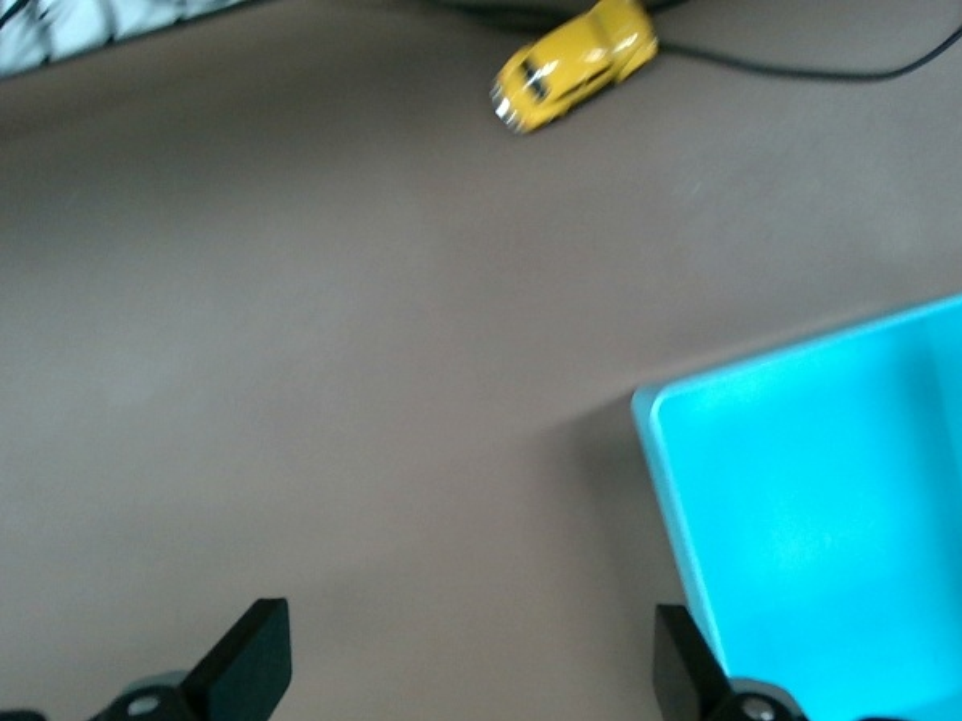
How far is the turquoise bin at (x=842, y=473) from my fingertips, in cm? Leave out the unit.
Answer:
38.6
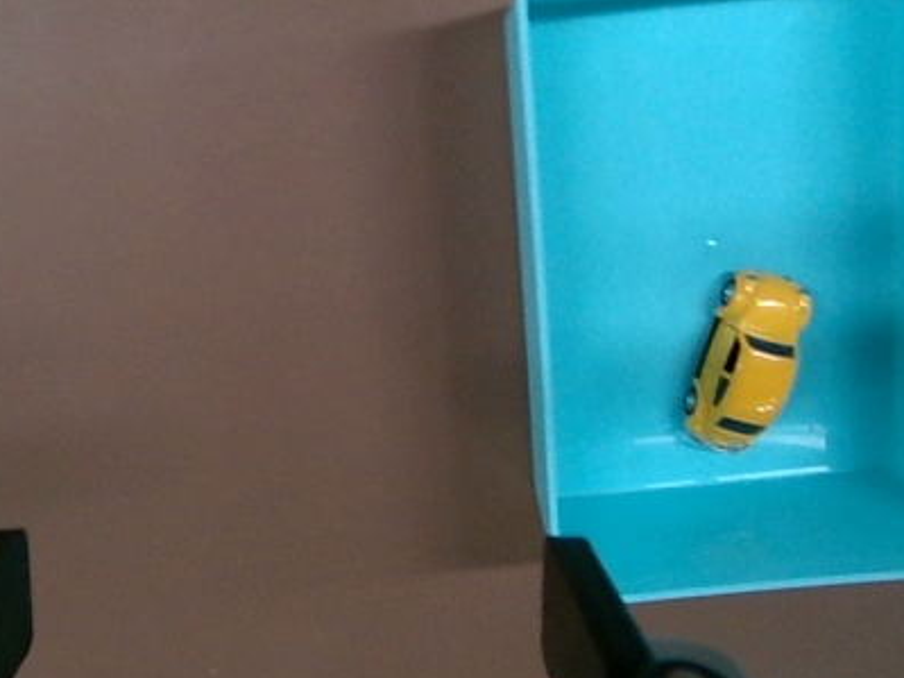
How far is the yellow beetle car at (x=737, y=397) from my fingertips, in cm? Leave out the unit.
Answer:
41.7
